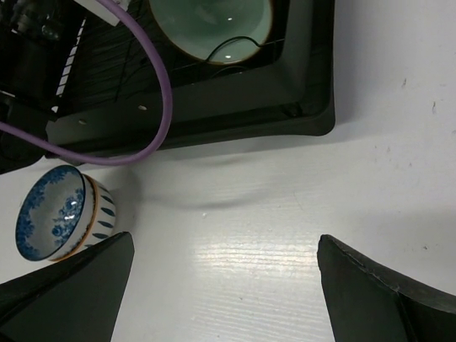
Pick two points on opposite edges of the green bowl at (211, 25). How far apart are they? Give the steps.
True size ≈ 10.6 cm
Opposite edges: (163, 32), (269, 32)
Apparent size = 269 - 163 = 106 px
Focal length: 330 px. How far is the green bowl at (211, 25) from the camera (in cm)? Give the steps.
Depth = focal length × true size / apparent size = 330 × 10.6 / 106 = 33.0 cm
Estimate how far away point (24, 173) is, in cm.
58.9
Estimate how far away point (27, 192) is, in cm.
56.4
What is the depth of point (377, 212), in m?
0.280
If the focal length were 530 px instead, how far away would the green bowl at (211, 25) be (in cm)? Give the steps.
Depth = focal length × true size / apparent size = 530 × 10.6 / 106 = 53.0 cm
